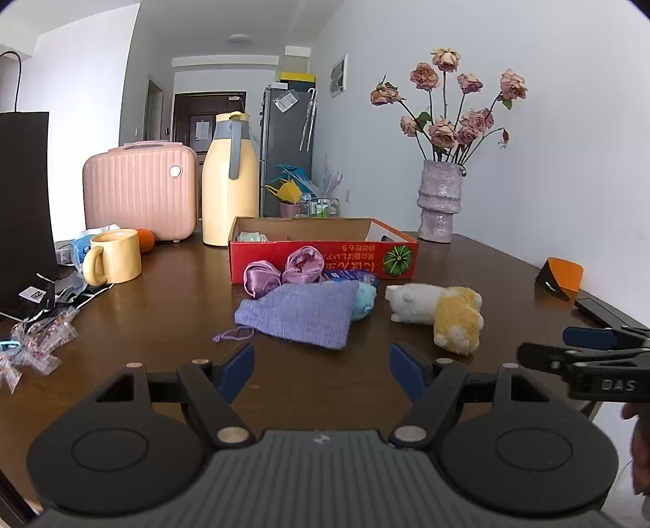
1. Quick sanity check: the counter at pixel column 163, row 325 more than 80 centimetres out from the camera?
No
2. What's the depth to the surface at column 348, row 163? Round it. Spell it out.
Two hundred seventeen centimetres
3. Camera-to-surface at column 298, row 24 range? Round it. Spell it out.
Two hundred fifty-five centimetres
4. From the viewpoint of this shot, is the surface at column 514, row 139 under 60 centimetres away?
No
